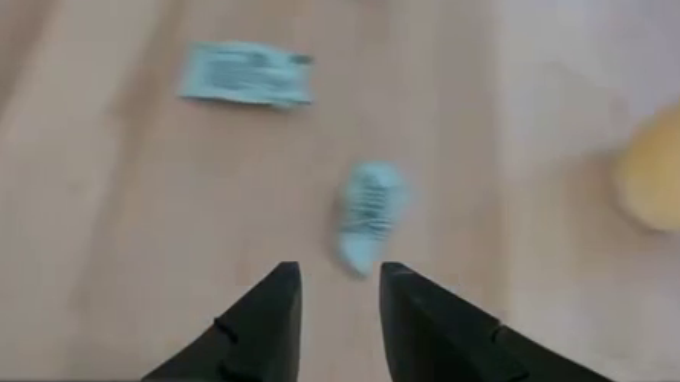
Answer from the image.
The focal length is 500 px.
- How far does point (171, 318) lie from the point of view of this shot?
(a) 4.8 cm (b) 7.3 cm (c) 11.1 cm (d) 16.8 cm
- d
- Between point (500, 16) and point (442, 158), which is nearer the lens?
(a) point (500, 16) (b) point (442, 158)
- b
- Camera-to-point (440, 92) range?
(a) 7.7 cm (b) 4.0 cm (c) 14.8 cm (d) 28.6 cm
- d
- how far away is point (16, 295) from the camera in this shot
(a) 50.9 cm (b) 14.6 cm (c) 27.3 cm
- b
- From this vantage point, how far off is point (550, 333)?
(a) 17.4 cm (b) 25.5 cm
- b
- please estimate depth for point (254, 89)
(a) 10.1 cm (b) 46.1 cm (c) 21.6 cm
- c
